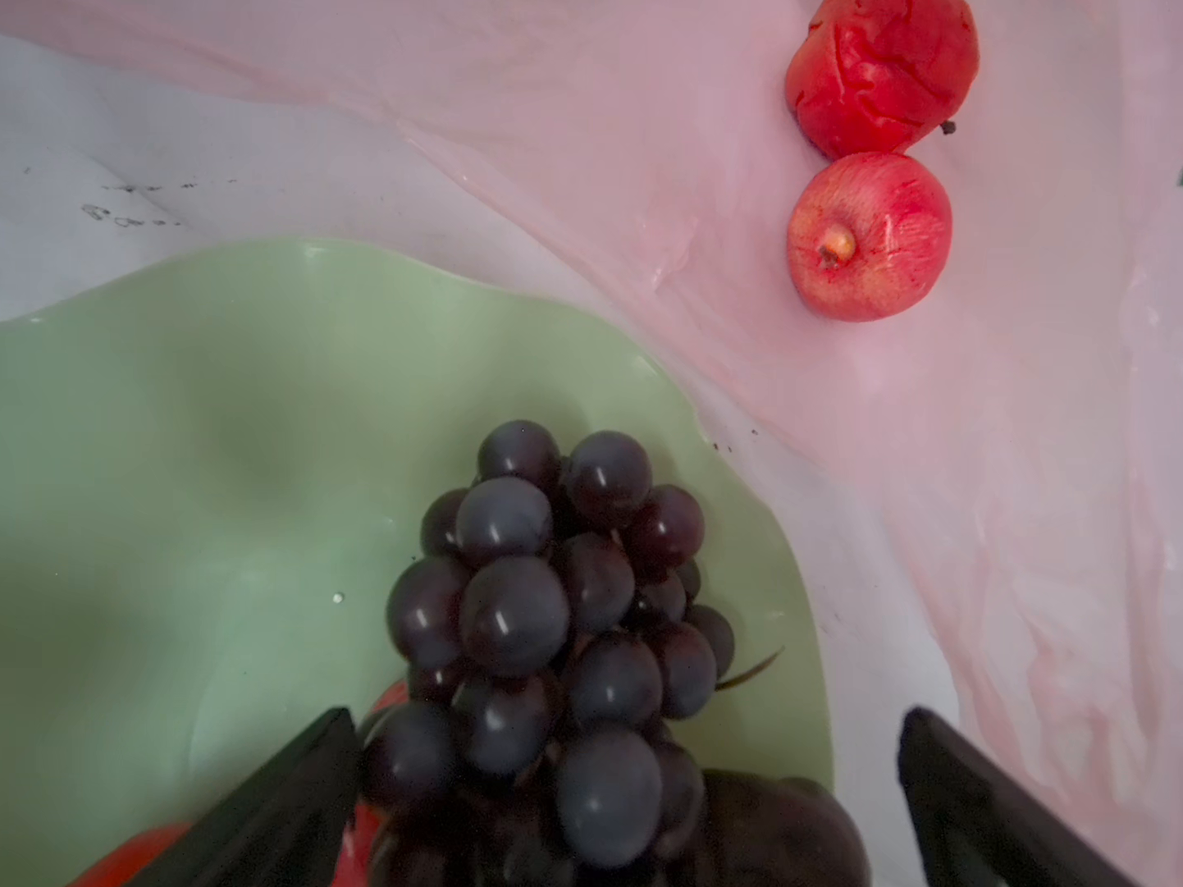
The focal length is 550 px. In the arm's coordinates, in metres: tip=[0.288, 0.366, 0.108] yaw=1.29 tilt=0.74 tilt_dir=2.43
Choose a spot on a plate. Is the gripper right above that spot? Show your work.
Plate: pixel (156, 469)
Spot straight below the gripper: (618, 740)
Gap right in the image: about -0.088 m
Gap up in the image: about 0.046 m
Image right, in the arm's axes = (cos(yaw), sin(yaw)) = (cos(1.29), sin(1.29)) = (0.277, 0.961)
Image up, in the arm's axes = (-sin(yaw), cos(yaw)) = (-0.961, 0.277)
Move = gap right * image right + gap up * image up = -0.088 * (0.277, 0.961) + 0.046 * (-0.961, 0.277) = (-0.069, -0.072) m
Target = tip + move = (0.288, 0.366) + (-0.069, -0.072) = (0.219, 0.294) m
Distance to move = sqrt((-0.069)^2 + (-0.072)^2) = 0.100 m
Lined up (within 0.02 m)? 0.100 >= 0.02, so no
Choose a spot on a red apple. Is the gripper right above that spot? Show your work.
Red apple: pixel (872, 213)
Spot straight below the gripper: (618, 740)
Gap right in the image: about 0.112 m
Gap up in the image: about 0.138 m
Image right, in the arm's axes = (cos(yaw), sin(yaw)) = (cos(1.29), sin(1.29)) = (0.277, 0.961)
Image up, in the arm's axes = (-sin(yaw), cos(yaw)) = (-0.961, 0.277)
Move = gap right * image right + gap up * image up = 0.112 * (0.277, 0.961) + 0.138 * (-0.961, 0.277) = (-0.102, 0.146) m
Target = tip + move = (0.288, 0.366) + (-0.102, 0.146) = (0.186, 0.512) m
Distance to move = sqrt((-0.102)^2 + 0.146^2) = 0.178 m
Lined up (within 0.02 m)? 0.178 >= 0.02, so no
